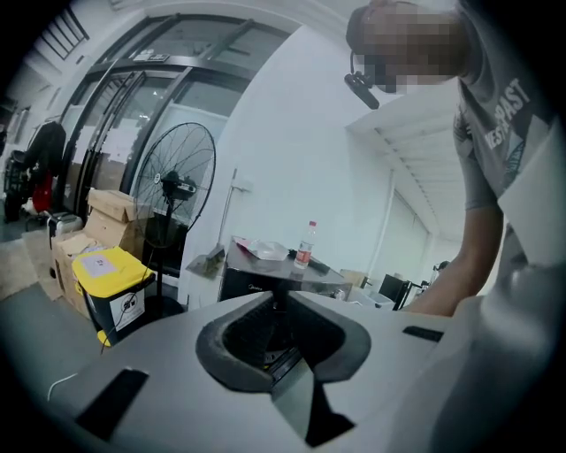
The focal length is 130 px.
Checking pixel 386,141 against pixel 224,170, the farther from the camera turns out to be pixel 386,141.
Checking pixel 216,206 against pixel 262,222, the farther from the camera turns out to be pixel 262,222.
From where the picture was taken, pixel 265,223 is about 1.171 meters away.
